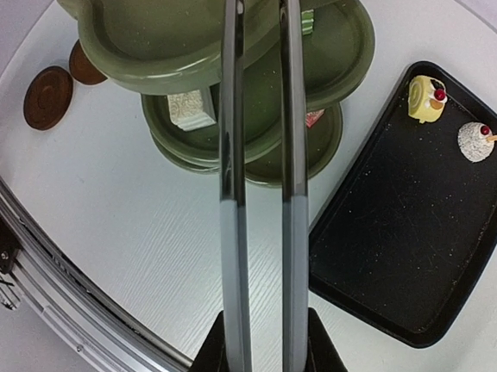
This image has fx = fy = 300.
<question>Scanning the image from right to left, would you reach the yellow roll at (425, 99) before or after the gripper?</question>
<answer>Before</answer>
<question>Gripper shoves the white pastry at (475, 141) sideways, camera view: which way does it go, left or right?</question>
<answer>Right</answer>
<question>Which direction, left or right, would the white pastry at (475, 141) travel in this view if relocated farther from the gripper on the same side?</question>
<answer>Right</answer>
